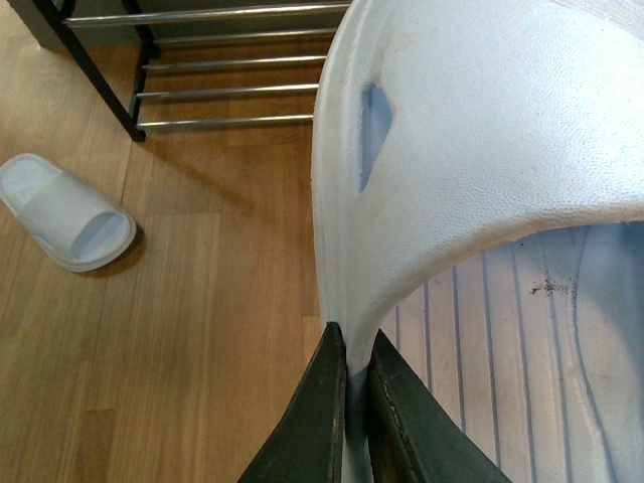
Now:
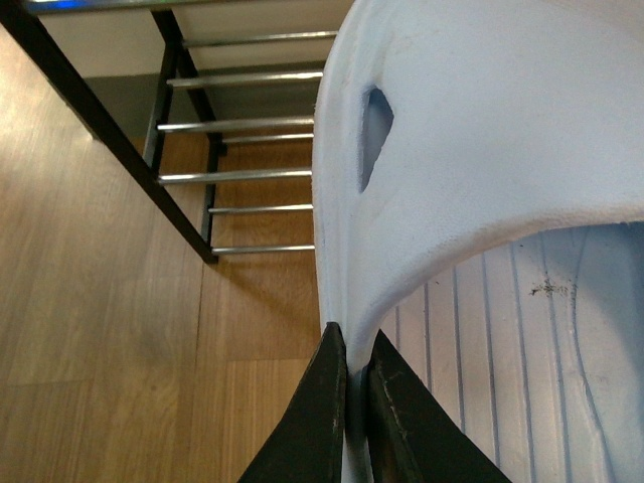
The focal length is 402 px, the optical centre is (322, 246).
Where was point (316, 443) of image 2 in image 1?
on the gripper
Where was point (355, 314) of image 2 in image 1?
moved
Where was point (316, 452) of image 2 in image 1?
on the gripper
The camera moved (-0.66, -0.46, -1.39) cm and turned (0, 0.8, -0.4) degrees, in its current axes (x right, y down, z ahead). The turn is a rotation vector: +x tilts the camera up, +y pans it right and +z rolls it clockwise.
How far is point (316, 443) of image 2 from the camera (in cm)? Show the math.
In image 1: it moves with the camera, so can't triangulate
Depth ≈ 6.2 cm
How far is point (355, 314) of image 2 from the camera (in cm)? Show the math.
In image 1: it moved, so can't triangulate
Depth ≈ 8.2 cm
